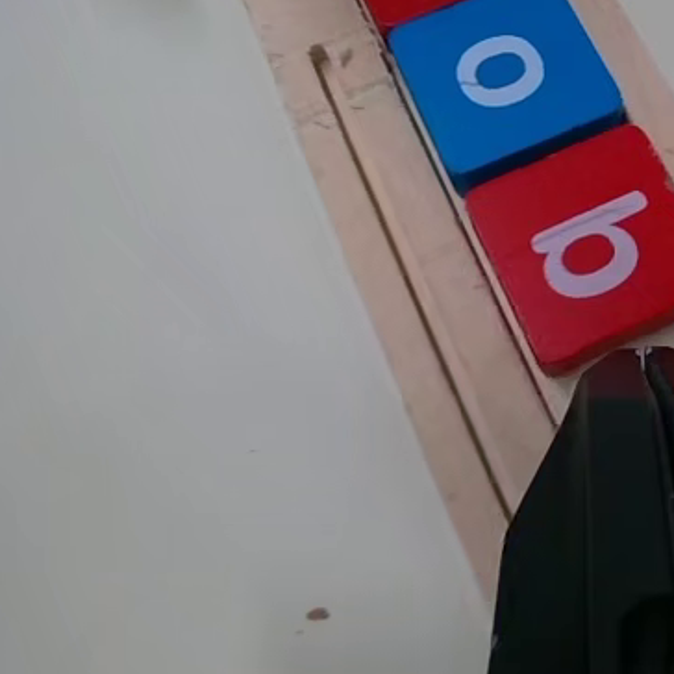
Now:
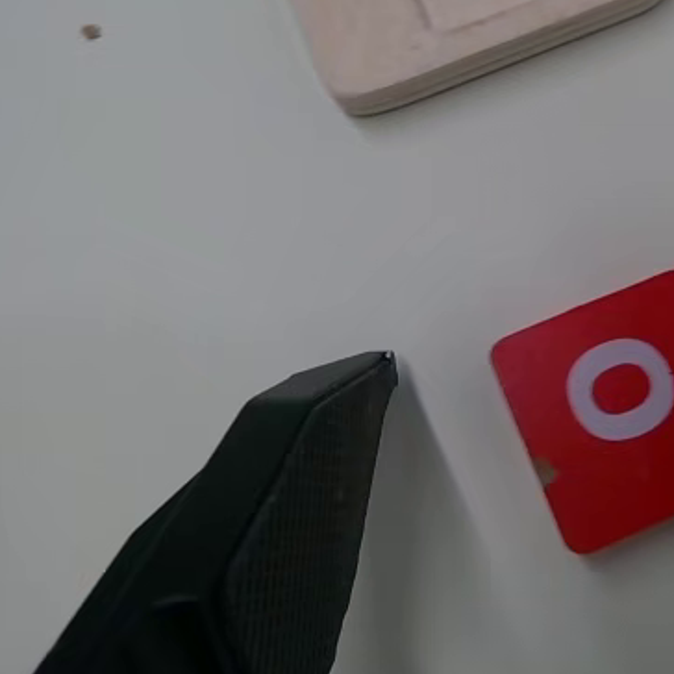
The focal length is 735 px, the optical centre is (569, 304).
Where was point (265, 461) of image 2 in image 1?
on the gripper
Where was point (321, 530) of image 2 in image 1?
on the gripper
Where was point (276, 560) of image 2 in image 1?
on the gripper
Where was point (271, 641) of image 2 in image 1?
on the gripper
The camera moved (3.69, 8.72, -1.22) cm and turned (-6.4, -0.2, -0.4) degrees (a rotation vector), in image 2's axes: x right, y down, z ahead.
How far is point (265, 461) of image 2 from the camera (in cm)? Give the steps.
Same point in image 1: it moves with the camera, so can't triangulate
Estimated depth ≈ 6.7 cm
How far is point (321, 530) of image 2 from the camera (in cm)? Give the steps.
Same point in image 1: it moves with the camera, so can't triangulate
Estimated depth ≈ 7.4 cm
